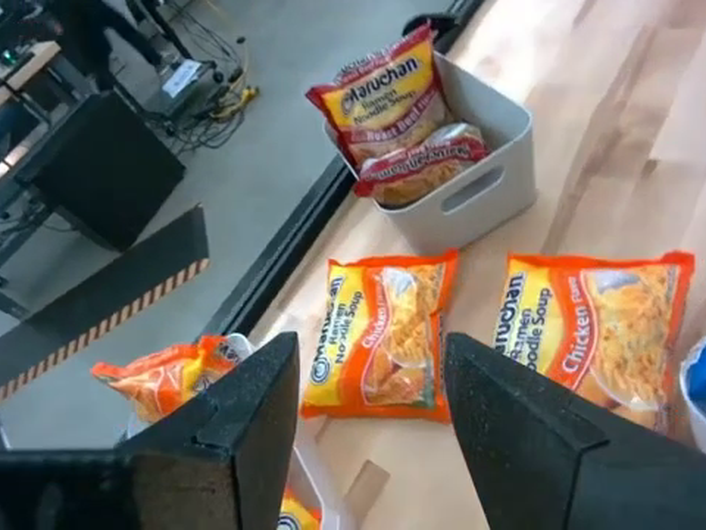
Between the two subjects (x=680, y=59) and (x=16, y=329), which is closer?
(x=680, y=59)

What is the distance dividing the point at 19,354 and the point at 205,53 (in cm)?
251.7

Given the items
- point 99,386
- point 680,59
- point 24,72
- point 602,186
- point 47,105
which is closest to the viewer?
point 602,186

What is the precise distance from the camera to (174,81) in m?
3.377

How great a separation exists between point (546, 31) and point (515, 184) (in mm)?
276

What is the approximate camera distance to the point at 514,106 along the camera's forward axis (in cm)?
39.0

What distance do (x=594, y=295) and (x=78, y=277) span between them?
9.185 ft

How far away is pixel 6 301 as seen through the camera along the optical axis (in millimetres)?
2520

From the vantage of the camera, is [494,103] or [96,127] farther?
[96,127]

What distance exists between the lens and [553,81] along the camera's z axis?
50.5 centimetres

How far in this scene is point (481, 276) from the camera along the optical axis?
0.405 meters

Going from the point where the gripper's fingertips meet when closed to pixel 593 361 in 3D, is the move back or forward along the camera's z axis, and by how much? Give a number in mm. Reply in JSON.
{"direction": "forward", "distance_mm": 177}

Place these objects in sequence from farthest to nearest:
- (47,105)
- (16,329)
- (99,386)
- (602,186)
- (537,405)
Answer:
1. (47,105)
2. (16,329)
3. (99,386)
4. (602,186)
5. (537,405)

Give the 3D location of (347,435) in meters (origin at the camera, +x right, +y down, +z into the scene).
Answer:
(-0.004, 0.133, 0.372)

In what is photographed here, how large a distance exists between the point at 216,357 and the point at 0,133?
334.7 centimetres

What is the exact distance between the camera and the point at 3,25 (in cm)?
255.4

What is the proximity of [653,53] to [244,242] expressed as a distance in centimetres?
180.3

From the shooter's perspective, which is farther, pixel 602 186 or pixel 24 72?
pixel 24 72

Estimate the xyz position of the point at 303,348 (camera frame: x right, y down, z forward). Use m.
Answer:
(-0.046, 0.078, 0.443)

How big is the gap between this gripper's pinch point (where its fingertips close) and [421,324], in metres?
0.268

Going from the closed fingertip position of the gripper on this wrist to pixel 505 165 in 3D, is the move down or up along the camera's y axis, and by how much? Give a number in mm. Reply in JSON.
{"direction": "up", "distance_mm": 97}

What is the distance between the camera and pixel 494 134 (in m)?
0.441

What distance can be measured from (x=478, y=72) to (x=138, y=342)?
185.5cm

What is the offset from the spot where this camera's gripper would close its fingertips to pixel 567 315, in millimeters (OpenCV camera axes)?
(132, 13, 202)

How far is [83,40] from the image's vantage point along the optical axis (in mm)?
3033

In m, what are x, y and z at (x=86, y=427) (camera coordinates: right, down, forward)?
(-1.048, 0.638, 1.801)

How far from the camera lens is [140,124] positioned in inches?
98.25
